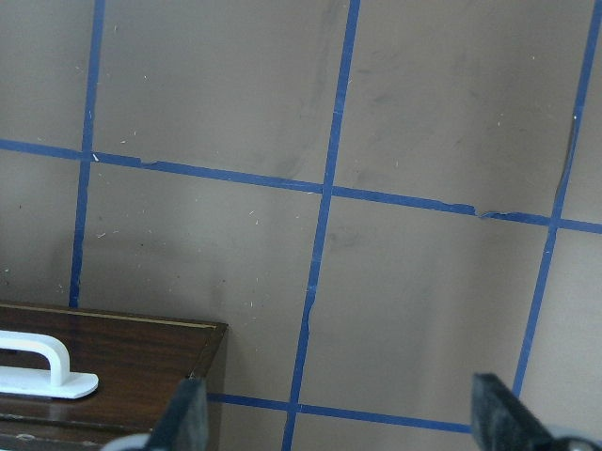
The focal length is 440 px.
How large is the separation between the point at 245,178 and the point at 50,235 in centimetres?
21.0

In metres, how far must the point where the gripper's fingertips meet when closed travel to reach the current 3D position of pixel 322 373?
0.326

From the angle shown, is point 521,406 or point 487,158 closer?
point 521,406

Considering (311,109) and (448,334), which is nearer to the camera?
(311,109)

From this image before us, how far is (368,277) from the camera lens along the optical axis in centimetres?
45.8

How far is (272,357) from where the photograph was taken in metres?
0.467

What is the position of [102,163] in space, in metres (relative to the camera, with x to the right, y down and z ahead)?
(-0.202, -0.063, 0.441)

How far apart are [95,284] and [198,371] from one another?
17.5cm

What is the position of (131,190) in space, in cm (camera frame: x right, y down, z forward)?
(-17.5, -3.6, 44.5)

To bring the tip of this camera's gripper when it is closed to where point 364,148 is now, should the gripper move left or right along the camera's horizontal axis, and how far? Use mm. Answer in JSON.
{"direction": "right", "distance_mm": 50}

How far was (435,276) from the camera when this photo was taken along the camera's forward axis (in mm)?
459

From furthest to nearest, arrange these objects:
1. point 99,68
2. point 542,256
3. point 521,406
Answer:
point 542,256 → point 99,68 → point 521,406

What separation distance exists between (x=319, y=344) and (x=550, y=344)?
0.249m

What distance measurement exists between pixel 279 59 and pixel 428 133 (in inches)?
6.51

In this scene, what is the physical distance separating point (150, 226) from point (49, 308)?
0.435 ft

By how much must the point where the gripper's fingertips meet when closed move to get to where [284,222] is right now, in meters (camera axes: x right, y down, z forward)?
(-0.031, -0.061, 0.290)

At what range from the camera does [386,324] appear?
46.4 cm

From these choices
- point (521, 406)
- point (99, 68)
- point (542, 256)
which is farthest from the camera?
point (542, 256)

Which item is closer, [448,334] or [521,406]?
[521,406]

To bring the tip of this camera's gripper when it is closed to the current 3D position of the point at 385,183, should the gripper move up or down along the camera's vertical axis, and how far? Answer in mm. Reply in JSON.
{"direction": "up", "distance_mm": 100}

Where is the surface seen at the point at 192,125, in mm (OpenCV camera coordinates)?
(-110, -100, 437)

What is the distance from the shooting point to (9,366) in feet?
1.030

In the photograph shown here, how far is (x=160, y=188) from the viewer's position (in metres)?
0.445

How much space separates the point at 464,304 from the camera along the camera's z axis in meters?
0.463

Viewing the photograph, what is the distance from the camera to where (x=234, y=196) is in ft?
1.464

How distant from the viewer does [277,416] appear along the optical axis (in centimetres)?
47.5

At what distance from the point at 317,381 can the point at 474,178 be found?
0.885 feet
